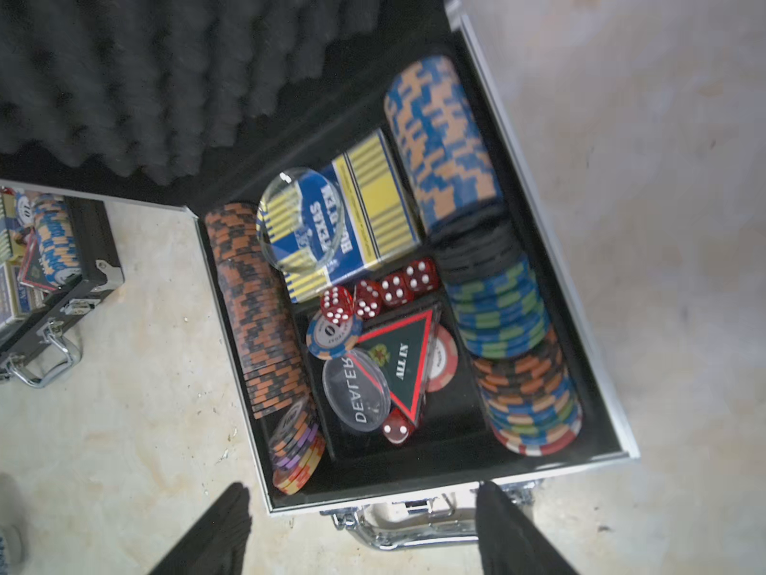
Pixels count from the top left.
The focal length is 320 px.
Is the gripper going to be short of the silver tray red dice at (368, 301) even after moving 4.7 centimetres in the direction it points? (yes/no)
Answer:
yes
